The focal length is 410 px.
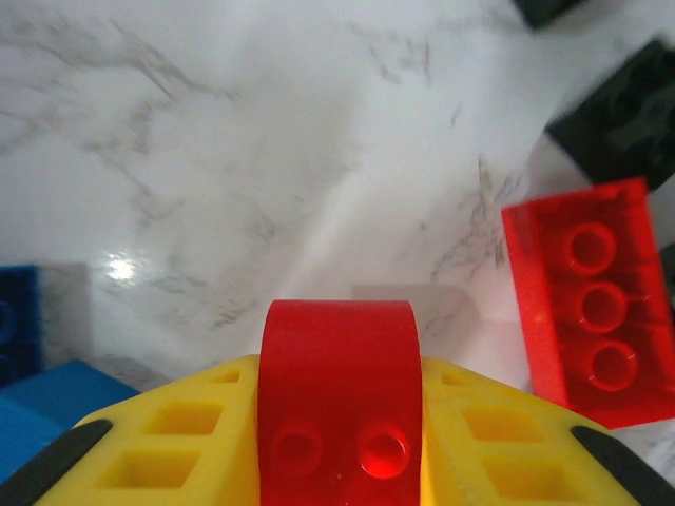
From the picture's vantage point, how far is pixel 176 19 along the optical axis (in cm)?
13.1

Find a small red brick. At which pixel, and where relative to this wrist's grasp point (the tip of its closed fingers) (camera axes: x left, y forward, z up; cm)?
(340,405), offset (0.0, -1.8, 0.1)

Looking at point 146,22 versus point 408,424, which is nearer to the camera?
point 408,424

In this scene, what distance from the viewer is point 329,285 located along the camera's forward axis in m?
0.131

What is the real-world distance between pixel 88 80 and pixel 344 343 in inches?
4.71

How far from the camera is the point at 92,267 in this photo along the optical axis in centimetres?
13.1

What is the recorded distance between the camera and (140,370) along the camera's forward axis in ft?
0.428

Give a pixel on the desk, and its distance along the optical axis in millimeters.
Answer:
(265, 158), 131 millimeters

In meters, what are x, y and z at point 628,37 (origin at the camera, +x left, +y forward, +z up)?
(-0.093, 0.131, 0.068)

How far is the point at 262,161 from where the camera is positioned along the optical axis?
0.429ft

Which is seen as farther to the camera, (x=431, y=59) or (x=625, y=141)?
(x=431, y=59)

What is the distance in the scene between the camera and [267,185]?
131 mm

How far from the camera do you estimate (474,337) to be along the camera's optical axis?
0.130 meters

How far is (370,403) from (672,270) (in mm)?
101

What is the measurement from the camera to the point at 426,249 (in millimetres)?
131

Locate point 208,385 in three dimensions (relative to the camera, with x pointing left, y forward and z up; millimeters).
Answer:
(24, 77, -25)

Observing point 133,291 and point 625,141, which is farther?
point 133,291

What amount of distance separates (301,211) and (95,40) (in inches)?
3.39

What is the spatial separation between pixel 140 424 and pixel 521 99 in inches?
5.32
